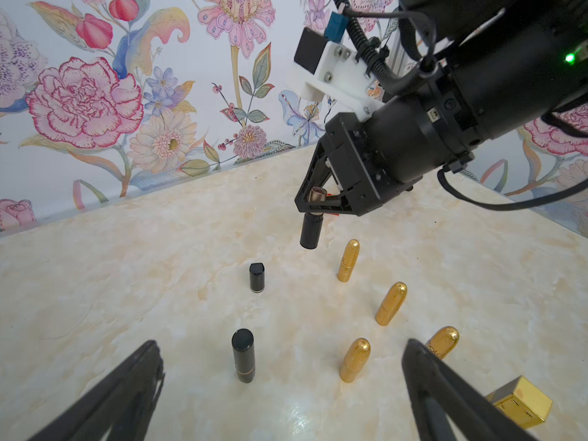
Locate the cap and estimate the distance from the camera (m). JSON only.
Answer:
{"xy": [257, 277], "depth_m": 0.330}

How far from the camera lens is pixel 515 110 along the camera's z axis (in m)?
0.125

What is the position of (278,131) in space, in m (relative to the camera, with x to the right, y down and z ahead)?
(-0.042, -0.217, 0.637)

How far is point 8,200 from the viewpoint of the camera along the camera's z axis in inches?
15.31

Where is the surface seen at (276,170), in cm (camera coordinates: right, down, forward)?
(-4.2, -11.0, 57.6)

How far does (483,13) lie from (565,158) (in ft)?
2.113

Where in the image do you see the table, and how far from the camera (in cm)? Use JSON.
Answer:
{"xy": [85, 287], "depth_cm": 33.0}

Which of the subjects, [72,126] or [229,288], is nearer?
[229,288]

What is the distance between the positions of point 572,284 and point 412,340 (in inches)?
19.80

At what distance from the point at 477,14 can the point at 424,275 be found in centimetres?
35.4

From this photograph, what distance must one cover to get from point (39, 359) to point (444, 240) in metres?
0.593

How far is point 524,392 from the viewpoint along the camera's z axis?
0.223m

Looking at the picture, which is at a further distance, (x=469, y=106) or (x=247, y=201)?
(x=247, y=201)

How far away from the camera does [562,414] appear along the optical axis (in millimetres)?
282

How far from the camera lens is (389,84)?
0.161m

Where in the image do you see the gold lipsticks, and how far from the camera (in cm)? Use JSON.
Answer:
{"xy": [347, 260], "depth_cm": 34.4}

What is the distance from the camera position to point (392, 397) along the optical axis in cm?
27.7

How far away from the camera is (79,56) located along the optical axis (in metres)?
0.347

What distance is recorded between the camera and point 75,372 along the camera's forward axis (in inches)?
10.28
